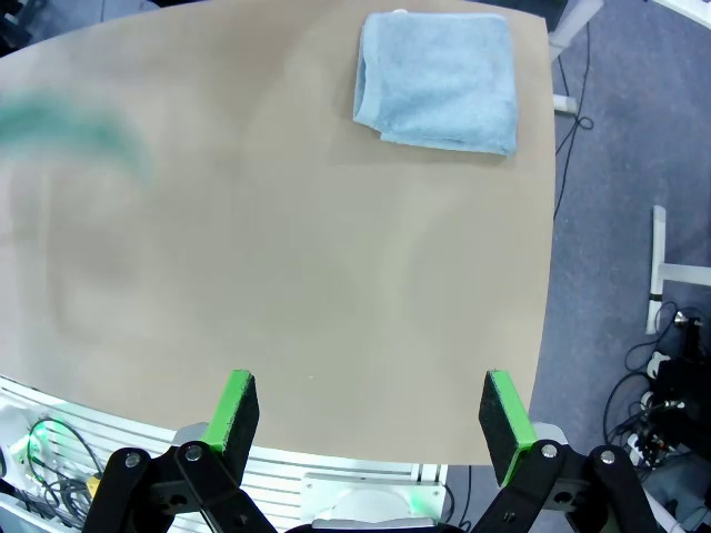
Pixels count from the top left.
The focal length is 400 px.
Pixel (x=82, y=242) lies at roughly 47.5 cm from the camera.
Pixel (x=60, y=247) lies at roughly 47.7 cm from the camera.
Pixel (x=311, y=138) lies at roughly 45.0 cm from the camera.
